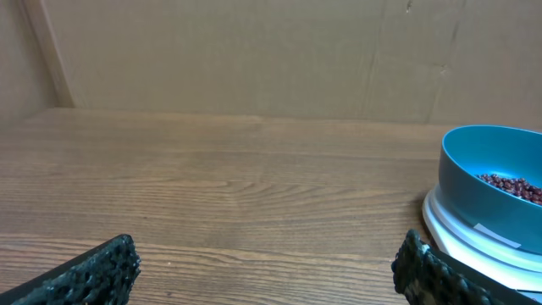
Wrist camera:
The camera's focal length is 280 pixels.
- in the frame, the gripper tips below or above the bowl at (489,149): below
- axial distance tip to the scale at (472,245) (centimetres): 13.7
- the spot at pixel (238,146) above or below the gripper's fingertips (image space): above
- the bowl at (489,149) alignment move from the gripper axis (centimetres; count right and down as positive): (28.2, 7.8)
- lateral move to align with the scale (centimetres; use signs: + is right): 20.4
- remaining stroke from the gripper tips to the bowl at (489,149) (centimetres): 24.8
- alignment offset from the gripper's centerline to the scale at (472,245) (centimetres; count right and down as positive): (20.4, 13.3)
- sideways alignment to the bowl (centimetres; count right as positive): 28.2
